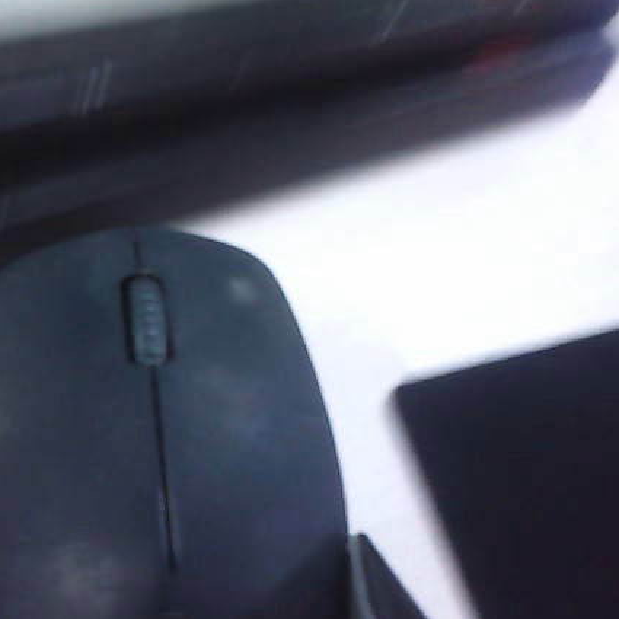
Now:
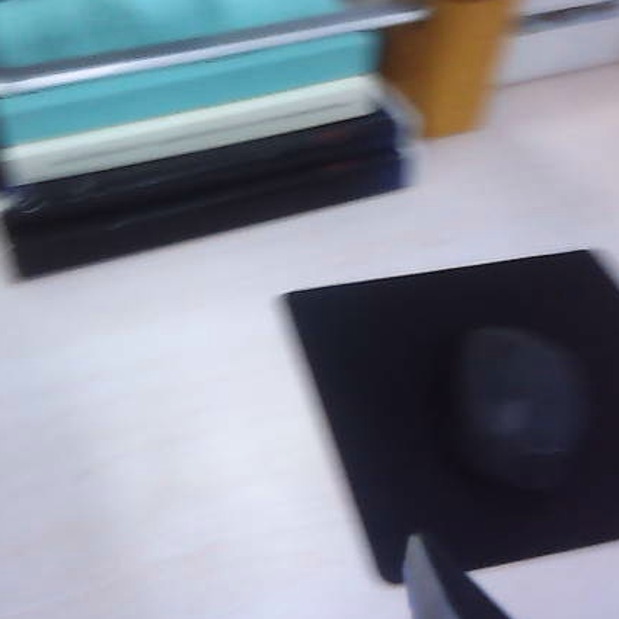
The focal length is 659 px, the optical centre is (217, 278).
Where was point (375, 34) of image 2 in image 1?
out of view
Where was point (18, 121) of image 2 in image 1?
out of view
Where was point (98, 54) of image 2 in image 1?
out of view
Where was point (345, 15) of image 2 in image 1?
out of view
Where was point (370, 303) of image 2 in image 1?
[589, 402]
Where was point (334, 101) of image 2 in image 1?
out of view
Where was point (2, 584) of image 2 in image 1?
out of view
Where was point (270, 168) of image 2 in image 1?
[377, 58]
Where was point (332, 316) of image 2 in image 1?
[525, 446]
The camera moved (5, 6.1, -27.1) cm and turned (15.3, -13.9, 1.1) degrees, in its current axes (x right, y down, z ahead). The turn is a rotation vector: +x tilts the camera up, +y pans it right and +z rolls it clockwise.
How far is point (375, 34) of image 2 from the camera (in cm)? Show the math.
Match in image 1: out of view, so can't triangulate
Estimated depth ≈ 45.3 cm
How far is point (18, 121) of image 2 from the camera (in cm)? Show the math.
Match in image 1: out of view, so can't triangulate
Estimated depth ≈ 39.0 cm
